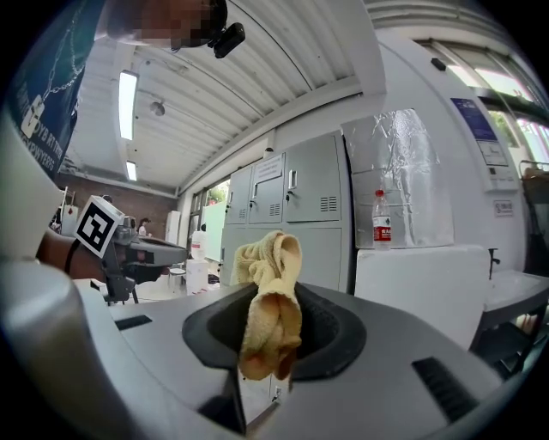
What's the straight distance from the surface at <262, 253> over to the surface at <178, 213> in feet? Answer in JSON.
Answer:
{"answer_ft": 15.9}
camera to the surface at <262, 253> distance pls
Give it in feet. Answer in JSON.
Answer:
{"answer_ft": 0.4}
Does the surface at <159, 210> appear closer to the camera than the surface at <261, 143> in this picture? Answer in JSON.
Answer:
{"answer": false}
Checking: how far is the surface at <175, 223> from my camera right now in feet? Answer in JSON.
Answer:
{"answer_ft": 11.8}
